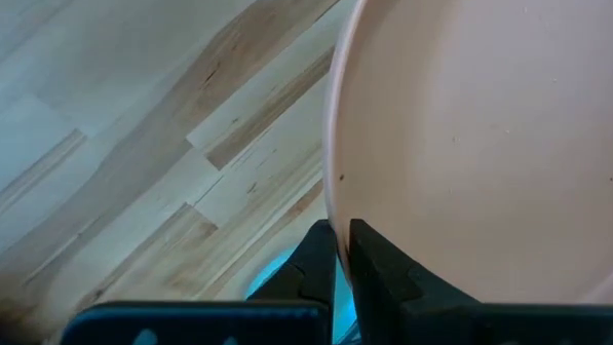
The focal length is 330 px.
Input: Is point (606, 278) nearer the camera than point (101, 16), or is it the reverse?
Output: point (606, 278)
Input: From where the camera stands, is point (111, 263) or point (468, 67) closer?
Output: point (468, 67)
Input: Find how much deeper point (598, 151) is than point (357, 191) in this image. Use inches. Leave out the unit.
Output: 0.9
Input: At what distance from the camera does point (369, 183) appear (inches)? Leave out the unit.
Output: 4.5
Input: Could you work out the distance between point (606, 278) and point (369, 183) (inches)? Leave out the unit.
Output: 5.1
